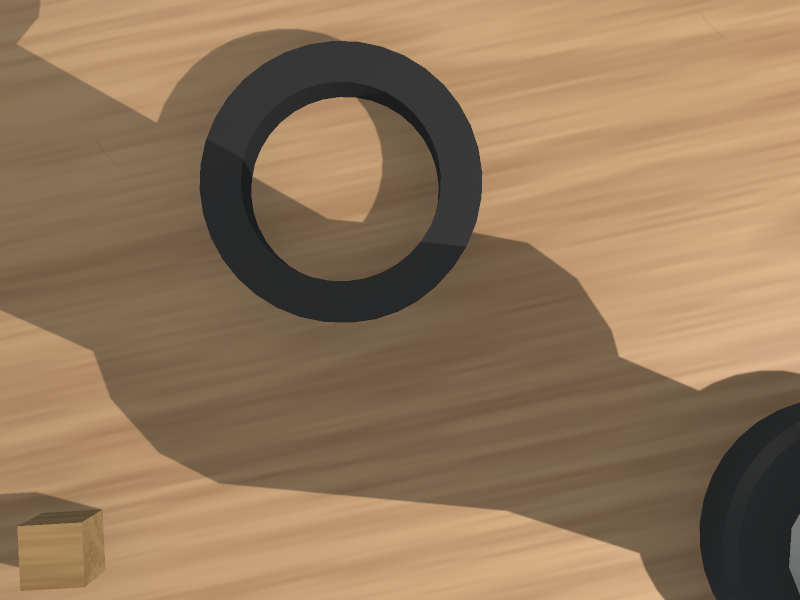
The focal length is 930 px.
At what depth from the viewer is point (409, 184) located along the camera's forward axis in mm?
376

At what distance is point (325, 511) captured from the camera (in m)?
0.37

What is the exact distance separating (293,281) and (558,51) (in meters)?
0.14

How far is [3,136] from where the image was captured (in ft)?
1.24

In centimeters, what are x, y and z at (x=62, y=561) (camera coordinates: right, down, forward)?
(-12.7, 9.8, 34.9)

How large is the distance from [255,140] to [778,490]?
0.23 meters

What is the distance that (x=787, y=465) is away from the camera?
33.8 cm

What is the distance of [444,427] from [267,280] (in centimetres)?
9.3

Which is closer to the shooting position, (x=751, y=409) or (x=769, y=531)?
(x=769, y=531)

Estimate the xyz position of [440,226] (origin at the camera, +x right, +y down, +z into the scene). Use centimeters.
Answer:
(1.5, -2.8, 35.1)

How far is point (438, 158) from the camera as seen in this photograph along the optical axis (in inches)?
13.86

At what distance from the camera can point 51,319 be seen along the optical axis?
1.231 feet

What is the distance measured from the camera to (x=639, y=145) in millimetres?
376

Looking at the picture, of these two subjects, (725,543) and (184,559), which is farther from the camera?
(184,559)

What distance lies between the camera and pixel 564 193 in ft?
1.23

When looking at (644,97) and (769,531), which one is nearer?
(769,531)

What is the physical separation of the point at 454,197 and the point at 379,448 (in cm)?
10.5

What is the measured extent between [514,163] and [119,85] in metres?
0.16

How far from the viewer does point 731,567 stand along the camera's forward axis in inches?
13.34

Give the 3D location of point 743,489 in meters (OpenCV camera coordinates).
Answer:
(0.126, 0.069, 0.340)

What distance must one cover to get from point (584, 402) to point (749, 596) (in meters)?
0.09
